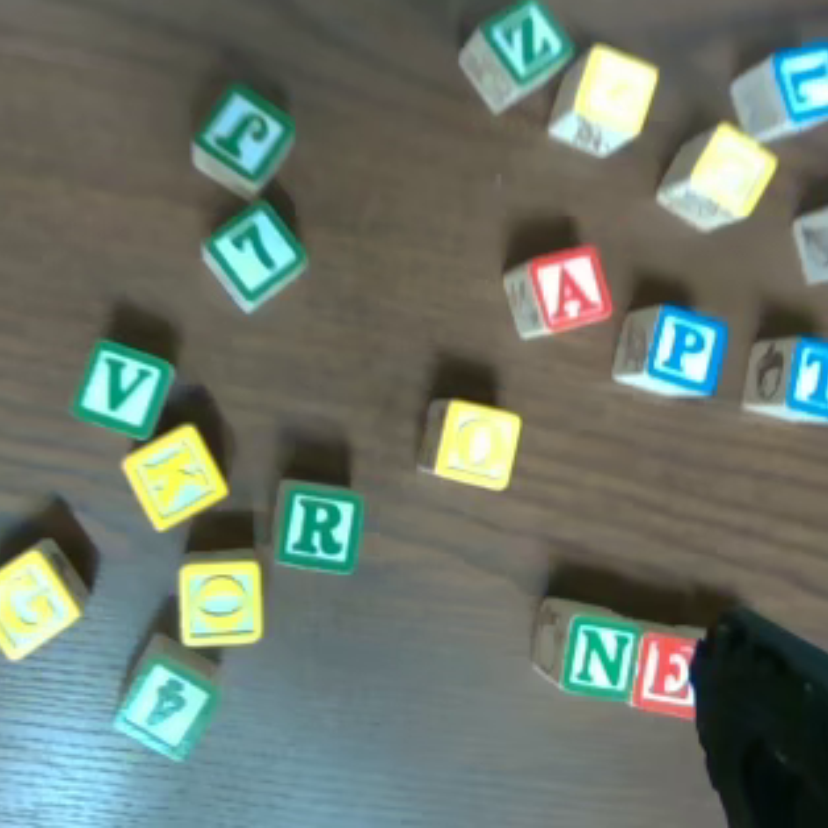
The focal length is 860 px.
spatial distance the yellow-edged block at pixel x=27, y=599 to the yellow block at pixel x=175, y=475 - 7 cm
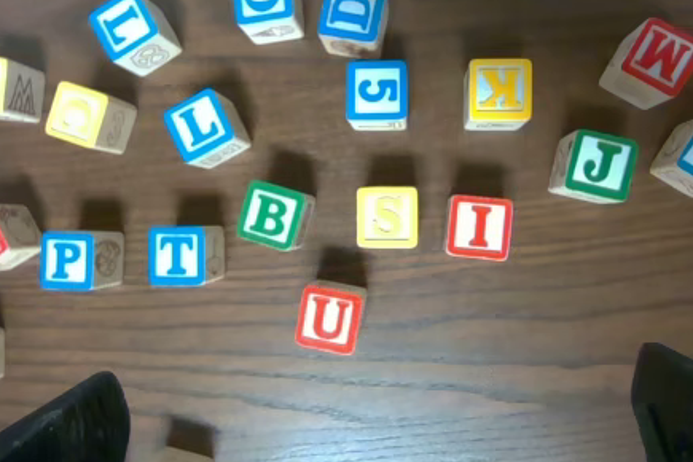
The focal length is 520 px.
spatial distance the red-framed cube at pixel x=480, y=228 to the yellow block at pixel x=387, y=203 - 5 cm
